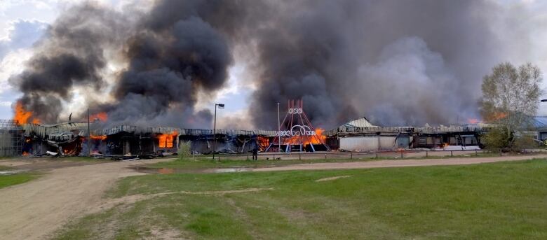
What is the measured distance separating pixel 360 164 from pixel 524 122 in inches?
1145

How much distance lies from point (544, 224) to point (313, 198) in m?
8.34

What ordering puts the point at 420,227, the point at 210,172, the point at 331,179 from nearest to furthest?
1. the point at 420,227
2. the point at 331,179
3. the point at 210,172

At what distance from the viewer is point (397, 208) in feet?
43.5

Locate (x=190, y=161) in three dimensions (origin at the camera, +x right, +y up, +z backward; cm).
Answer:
(-1044, -520, -5147)

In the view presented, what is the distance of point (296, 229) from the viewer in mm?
11461

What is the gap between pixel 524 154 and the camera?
164 ft

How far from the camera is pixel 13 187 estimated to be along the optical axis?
2822cm

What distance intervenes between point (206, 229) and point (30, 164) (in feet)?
179

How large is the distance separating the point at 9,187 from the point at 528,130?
5901cm

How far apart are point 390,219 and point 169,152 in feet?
221

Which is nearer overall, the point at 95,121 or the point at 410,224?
the point at 410,224

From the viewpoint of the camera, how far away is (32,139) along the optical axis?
78.1 metres

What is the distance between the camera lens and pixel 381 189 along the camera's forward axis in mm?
16719

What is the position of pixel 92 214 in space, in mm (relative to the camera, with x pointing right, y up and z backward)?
(-6809, -3570, -15445)

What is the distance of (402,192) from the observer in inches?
629

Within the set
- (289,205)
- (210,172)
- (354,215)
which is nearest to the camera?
(354,215)

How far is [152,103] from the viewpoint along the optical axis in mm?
78938

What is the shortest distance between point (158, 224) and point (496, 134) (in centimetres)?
5344

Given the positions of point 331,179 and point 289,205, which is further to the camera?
point 331,179

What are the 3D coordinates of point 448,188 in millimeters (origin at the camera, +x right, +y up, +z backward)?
(6761, -2656, -15828)

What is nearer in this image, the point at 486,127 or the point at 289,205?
the point at 289,205

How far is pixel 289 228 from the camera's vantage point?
456 inches
